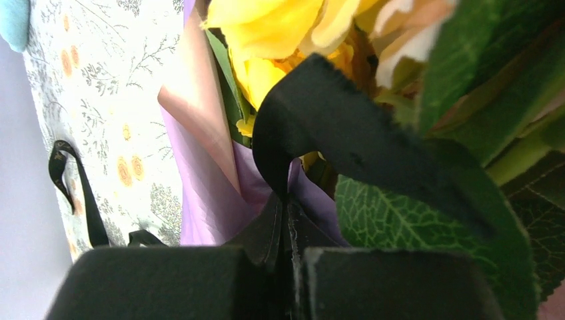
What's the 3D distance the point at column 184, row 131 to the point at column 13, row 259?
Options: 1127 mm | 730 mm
730 mm
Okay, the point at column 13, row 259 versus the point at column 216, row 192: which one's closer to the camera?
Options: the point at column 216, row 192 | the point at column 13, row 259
the point at column 216, row 192
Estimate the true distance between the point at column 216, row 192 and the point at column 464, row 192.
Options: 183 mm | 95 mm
95 mm
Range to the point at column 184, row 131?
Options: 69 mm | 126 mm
126 mm
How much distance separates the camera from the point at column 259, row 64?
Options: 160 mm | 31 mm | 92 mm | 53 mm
92 mm
